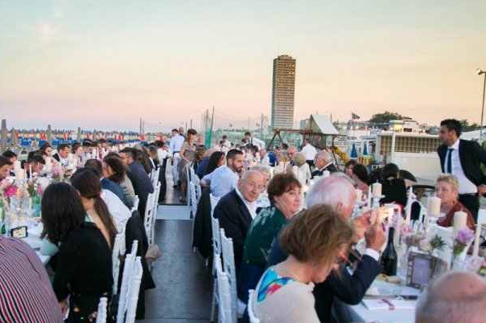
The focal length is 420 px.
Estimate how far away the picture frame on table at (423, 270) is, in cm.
256.1
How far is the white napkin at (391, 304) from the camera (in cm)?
228.0
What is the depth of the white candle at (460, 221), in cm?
266.2
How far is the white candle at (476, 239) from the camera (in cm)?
241.4
